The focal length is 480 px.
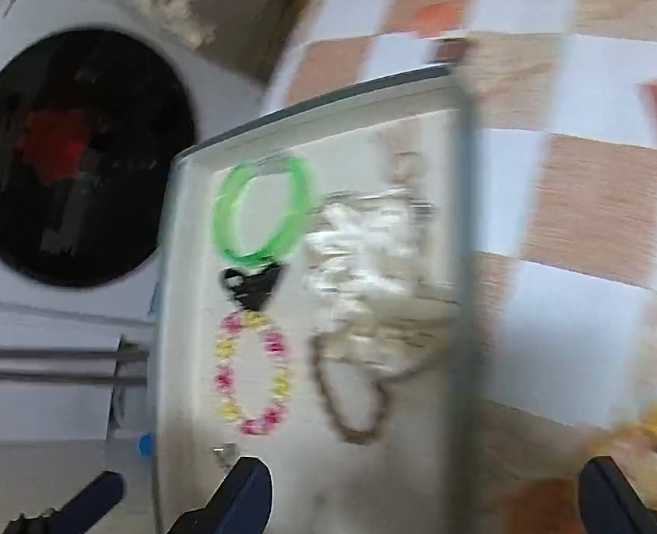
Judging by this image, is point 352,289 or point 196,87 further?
point 196,87

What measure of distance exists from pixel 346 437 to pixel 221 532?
164mm

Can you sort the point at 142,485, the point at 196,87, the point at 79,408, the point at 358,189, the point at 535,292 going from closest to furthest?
1. the point at 535,292
2. the point at 358,189
3. the point at 142,485
4. the point at 79,408
5. the point at 196,87

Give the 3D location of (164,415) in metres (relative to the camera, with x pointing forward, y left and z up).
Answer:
(0.305, 0.116, -0.096)

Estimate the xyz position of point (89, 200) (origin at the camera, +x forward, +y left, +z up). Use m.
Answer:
(0.825, 0.457, 0.138)

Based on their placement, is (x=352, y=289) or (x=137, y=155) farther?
(x=137, y=155)

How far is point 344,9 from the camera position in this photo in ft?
1.060

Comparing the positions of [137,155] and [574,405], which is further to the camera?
[137,155]

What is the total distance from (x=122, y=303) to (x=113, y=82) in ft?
1.439

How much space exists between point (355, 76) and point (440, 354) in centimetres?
18.8

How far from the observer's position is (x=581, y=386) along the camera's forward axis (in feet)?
0.587

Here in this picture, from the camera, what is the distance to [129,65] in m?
0.822

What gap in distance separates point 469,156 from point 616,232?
7.7 centimetres

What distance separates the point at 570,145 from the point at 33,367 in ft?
2.424

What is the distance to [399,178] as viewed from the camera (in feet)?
0.828

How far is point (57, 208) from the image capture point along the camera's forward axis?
77.5 cm

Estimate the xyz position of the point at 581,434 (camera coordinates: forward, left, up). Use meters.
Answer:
(0.174, -0.106, -0.070)

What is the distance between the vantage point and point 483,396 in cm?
20.6

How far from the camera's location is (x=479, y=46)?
9.77 inches

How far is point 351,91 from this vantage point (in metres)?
0.250

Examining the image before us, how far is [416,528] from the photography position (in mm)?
206

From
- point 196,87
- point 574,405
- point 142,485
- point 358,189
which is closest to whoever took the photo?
point 574,405
